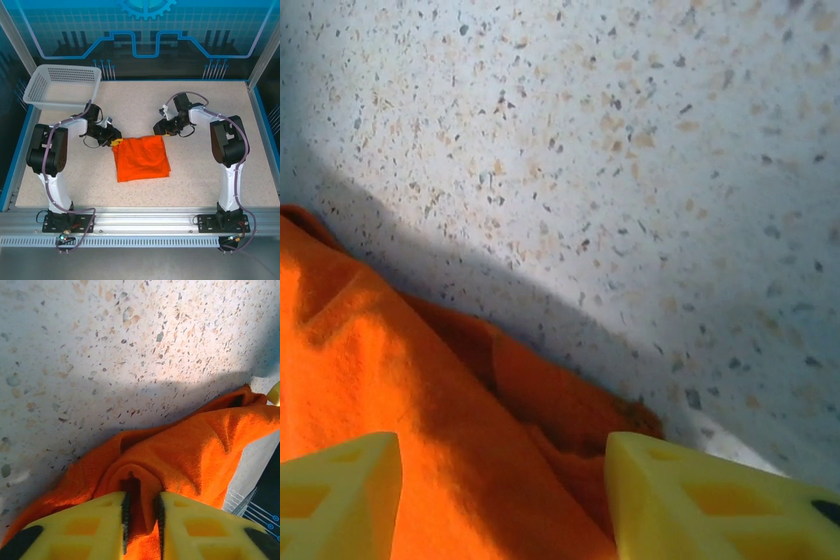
Quick one: fingertip distance to the t-shirt at column 320, row 350 in inches? Round it. Don't use digits.
Answer:
three inches
